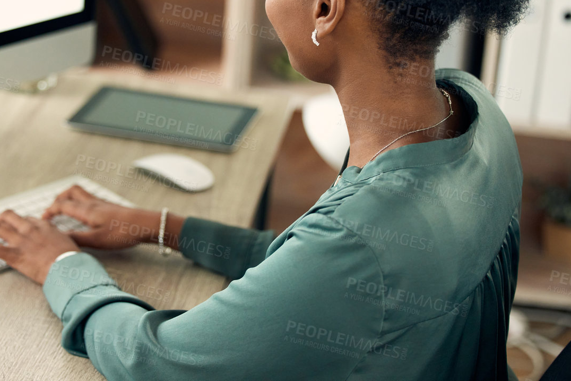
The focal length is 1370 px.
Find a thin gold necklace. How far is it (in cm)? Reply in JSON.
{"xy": [413, 132], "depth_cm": 135.2}
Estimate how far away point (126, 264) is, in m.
1.574
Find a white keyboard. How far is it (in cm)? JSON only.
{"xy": [20, 204], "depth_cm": 165.2}
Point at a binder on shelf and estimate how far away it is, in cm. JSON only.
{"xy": [522, 63], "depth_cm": 245.7}
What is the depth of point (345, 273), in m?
1.250
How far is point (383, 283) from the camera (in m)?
1.254
